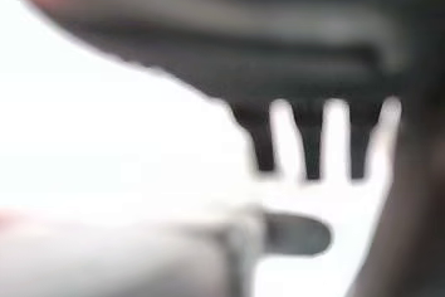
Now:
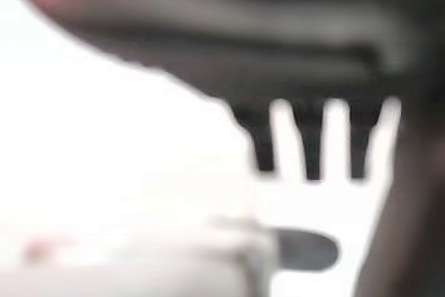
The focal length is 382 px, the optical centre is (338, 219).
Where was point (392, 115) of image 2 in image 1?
on the gripper
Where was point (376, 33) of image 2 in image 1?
on the gripper
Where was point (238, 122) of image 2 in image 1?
on the gripper
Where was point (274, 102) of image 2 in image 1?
on the gripper
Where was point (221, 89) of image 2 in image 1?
on the gripper
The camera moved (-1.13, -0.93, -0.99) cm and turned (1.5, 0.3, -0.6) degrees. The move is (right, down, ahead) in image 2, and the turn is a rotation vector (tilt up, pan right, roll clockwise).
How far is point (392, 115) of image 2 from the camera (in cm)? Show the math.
Same point in image 1: it moves with the camera, so can't triangulate
Estimated depth ~ 7.2 cm
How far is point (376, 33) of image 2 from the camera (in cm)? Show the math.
Same point in image 1: it moves with the camera, so can't triangulate
Estimated depth ~ 5.3 cm
